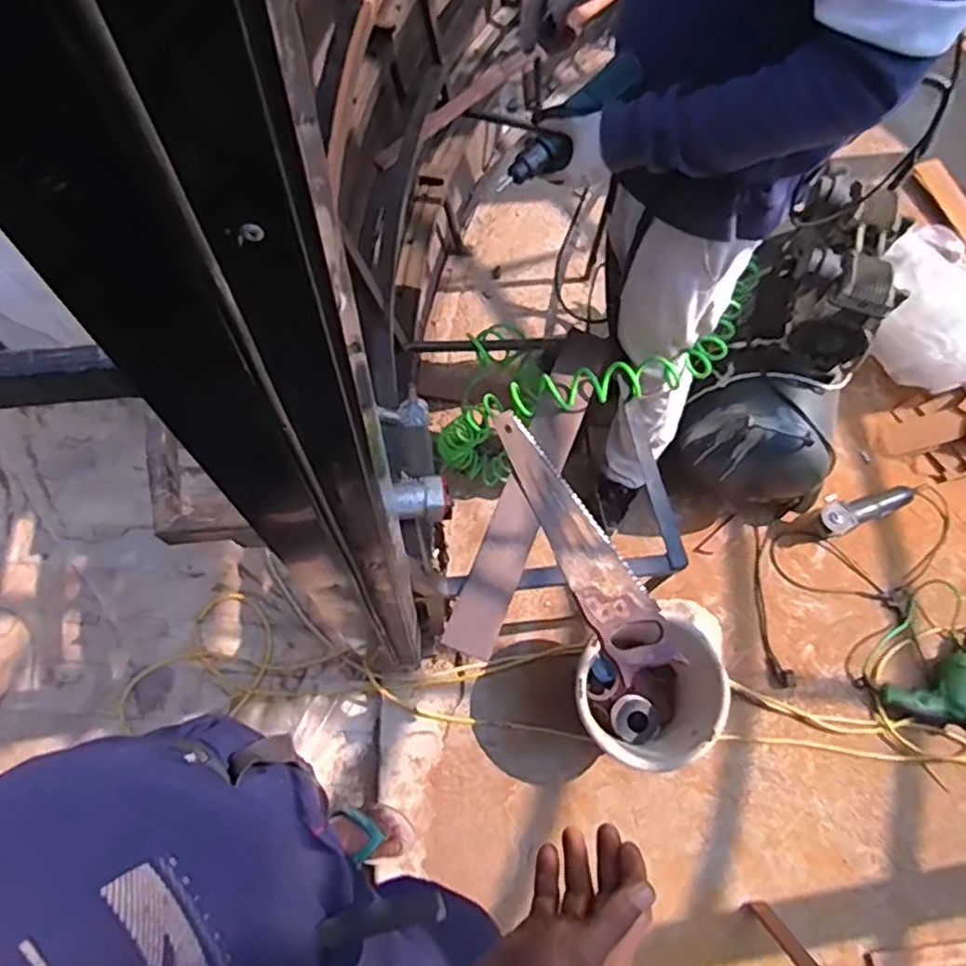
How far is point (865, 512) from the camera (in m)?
1.520
